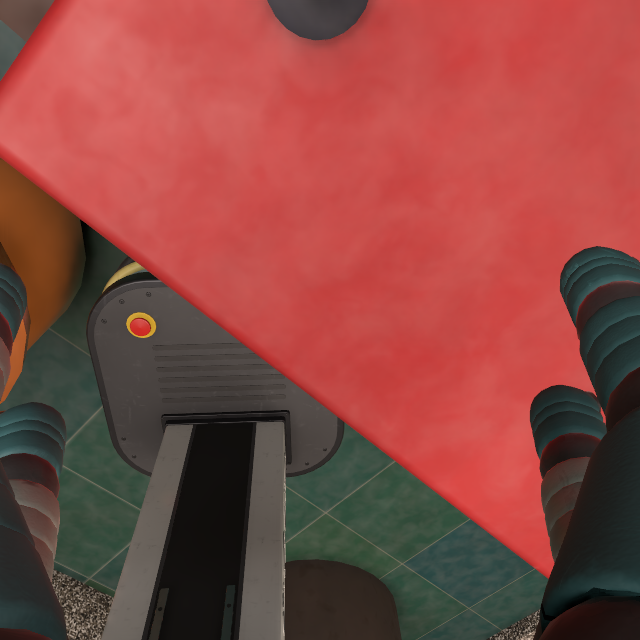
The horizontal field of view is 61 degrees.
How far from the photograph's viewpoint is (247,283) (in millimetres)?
308

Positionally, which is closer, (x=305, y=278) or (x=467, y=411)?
(x=305, y=278)

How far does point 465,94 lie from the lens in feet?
0.869

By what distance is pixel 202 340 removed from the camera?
0.905 m

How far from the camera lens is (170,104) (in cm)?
26.1

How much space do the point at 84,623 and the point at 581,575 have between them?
70.00 inches

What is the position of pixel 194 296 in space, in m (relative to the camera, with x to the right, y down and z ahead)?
(-0.072, -0.014, 0.311)

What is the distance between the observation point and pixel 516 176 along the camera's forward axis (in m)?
0.286

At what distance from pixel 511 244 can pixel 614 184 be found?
2.39 inches

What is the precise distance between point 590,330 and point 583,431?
37 millimetres

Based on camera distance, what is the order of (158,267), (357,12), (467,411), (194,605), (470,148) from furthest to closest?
(194,605) > (467,411) > (158,267) > (470,148) > (357,12)

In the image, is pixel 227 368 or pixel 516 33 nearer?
pixel 516 33

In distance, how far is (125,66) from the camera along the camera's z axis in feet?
0.826

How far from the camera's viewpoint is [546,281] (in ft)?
1.039

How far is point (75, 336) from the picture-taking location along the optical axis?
3.832 feet

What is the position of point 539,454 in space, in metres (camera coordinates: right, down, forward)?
(0.052, 0.032, 0.127)

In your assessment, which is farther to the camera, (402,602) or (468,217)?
(402,602)

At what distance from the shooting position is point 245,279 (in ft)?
1.006

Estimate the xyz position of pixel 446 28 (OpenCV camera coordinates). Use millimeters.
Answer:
(59, -136, 251)

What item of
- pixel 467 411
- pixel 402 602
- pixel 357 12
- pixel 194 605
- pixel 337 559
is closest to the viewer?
pixel 357 12

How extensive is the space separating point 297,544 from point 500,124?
1455mm

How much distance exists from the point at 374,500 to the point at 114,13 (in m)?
1.382

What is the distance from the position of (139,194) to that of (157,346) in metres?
0.659
